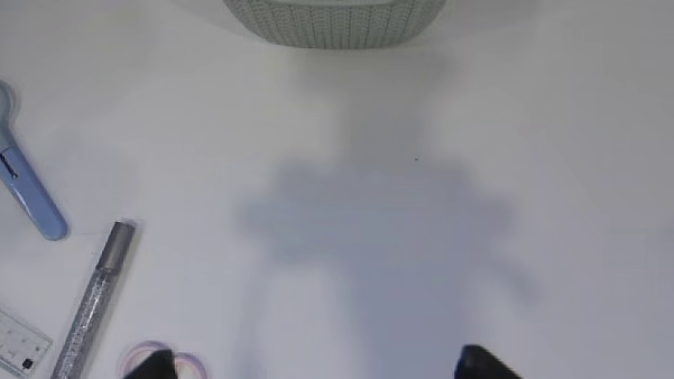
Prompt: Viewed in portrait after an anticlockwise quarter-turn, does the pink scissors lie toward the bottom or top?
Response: bottom

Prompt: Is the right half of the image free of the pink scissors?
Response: yes

